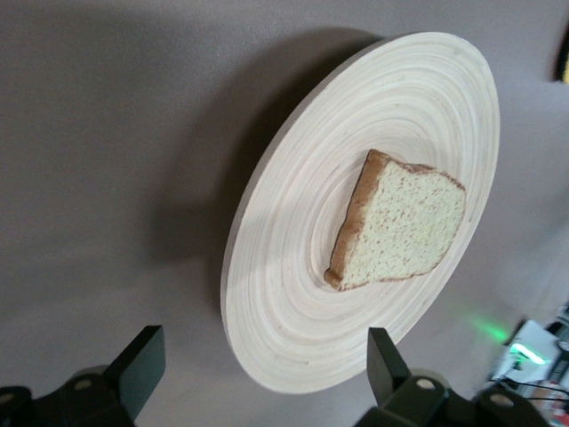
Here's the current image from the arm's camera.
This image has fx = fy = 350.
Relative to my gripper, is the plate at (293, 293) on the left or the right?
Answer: right
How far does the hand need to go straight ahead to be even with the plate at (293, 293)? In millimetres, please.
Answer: 110
